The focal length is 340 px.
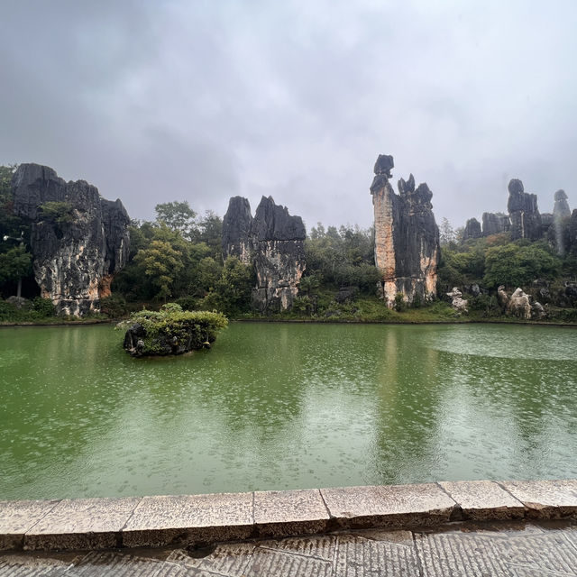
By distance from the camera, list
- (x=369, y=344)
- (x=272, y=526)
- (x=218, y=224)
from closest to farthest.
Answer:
(x=272, y=526), (x=369, y=344), (x=218, y=224)

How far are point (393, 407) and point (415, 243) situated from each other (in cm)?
2814

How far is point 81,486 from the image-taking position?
136 inches

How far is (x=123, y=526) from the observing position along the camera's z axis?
82.9 inches

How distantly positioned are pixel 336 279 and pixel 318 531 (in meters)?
30.9

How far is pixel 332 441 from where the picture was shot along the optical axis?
4.60 meters

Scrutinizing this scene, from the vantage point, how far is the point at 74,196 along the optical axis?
84.7ft

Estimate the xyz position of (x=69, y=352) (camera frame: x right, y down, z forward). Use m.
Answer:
(-7.25, 2.11, 11.44)

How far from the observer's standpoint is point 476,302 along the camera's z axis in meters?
29.3

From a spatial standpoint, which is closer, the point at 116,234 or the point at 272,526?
the point at 272,526

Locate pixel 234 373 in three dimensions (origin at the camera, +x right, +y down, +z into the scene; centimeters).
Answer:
(-130, 206, 834)

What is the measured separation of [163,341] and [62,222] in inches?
832

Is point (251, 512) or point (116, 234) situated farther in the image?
point (116, 234)

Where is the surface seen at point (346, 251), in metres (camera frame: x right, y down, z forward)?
(6.08, -3.81, 36.03)

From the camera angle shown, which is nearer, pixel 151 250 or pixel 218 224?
pixel 151 250

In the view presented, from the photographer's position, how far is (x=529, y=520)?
2328 mm

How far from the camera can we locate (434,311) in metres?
29.2

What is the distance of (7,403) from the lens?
596 centimetres

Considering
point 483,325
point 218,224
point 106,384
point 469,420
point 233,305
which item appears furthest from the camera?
point 218,224

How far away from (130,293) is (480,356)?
28.6 meters

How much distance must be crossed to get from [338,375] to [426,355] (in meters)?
4.42

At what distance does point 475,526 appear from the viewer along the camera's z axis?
89.5 inches

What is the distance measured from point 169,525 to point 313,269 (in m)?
32.1
